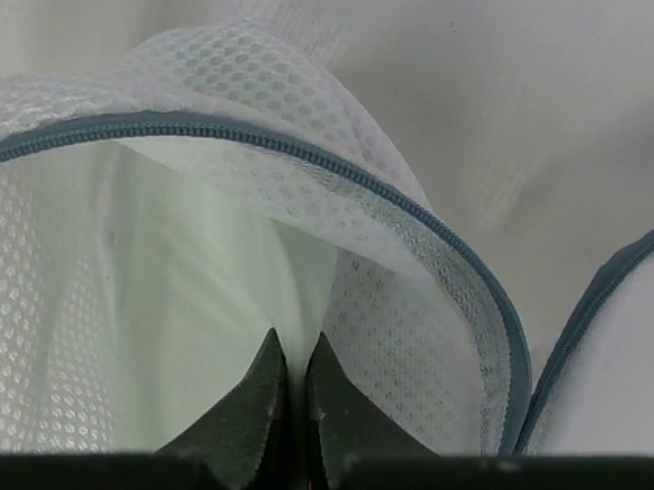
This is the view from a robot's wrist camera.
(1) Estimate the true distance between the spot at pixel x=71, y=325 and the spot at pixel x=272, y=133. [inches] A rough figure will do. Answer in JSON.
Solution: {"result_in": 3}
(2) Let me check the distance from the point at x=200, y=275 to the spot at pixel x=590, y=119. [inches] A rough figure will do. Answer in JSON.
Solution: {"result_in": 6}
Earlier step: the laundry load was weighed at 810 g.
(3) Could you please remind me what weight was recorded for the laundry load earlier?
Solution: The laundry load was recorded at 810 g.
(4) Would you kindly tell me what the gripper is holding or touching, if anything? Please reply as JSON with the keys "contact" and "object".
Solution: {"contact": true, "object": "pale green fabric"}
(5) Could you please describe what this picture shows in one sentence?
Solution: A dark two-fingered gripper reaches into an open white mesh bag with a blue-grey zipper, where there is some pale green fabric, all on a whitish surface.
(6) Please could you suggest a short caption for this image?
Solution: Gripper inside a zippered mesh bag
